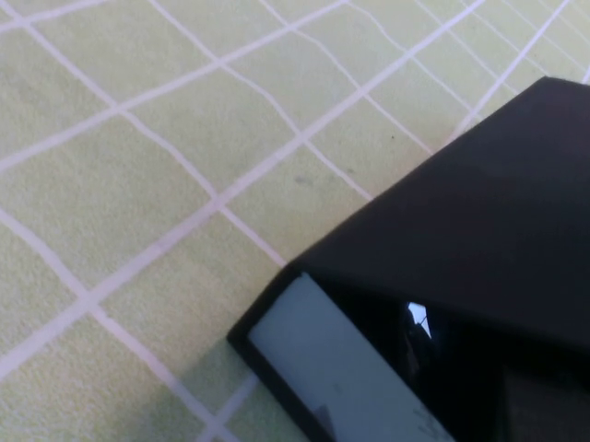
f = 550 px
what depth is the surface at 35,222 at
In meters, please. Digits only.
0.130

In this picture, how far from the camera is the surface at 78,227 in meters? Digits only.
0.134

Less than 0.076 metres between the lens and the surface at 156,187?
No.

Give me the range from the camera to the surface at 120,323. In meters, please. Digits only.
0.127

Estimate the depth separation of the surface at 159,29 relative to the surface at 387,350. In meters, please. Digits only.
0.083

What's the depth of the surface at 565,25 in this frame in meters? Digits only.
0.374

